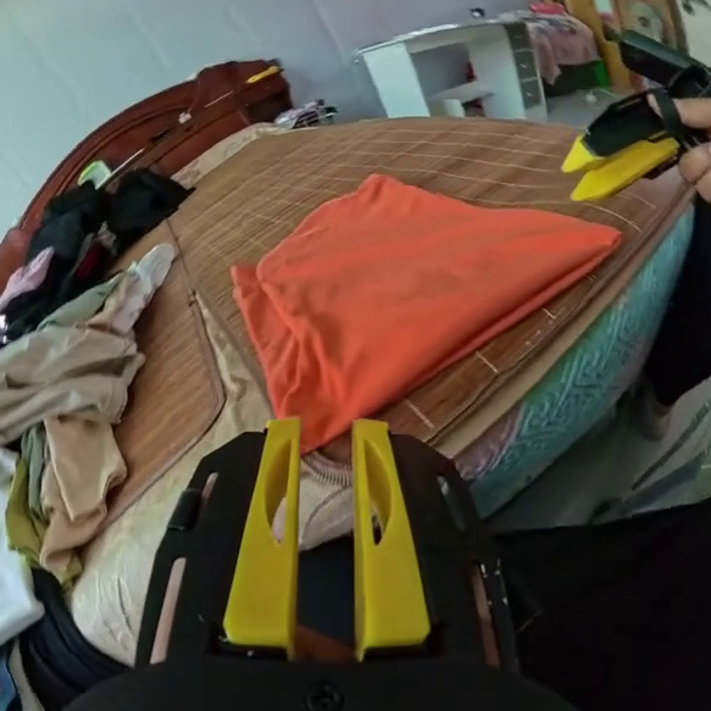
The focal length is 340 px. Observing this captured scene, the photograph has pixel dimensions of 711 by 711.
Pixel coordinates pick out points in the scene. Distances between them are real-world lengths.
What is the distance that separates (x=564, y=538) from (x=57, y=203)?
254.7cm

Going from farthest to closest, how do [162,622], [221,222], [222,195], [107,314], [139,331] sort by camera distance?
[222,195] > [221,222] > [139,331] > [107,314] > [162,622]

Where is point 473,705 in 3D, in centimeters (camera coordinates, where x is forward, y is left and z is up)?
(3.5, -2.2, -5.5)

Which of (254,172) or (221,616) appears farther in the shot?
(254,172)

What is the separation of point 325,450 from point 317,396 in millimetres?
59

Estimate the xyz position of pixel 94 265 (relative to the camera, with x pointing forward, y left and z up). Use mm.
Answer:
(1503, 1351, 554)

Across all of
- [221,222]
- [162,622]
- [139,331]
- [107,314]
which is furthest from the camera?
[221,222]

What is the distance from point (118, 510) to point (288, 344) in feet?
1.093

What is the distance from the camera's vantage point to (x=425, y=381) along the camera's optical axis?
0.983ft

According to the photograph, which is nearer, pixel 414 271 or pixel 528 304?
pixel 528 304

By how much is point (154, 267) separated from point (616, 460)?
145.0 cm

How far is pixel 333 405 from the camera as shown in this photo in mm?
312

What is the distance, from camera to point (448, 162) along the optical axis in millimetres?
709

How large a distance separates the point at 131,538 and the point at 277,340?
0.981ft

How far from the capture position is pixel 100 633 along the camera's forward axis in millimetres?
233

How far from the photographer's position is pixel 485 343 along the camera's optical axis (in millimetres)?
303

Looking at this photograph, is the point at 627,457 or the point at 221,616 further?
the point at 627,457

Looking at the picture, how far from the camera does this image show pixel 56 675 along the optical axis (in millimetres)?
196

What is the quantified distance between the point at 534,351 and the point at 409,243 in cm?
25.7

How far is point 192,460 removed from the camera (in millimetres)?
359

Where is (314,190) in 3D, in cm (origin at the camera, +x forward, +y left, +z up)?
(87.5, 10.0, 44.0)

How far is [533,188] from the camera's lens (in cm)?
51.4

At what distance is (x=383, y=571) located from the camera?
65mm
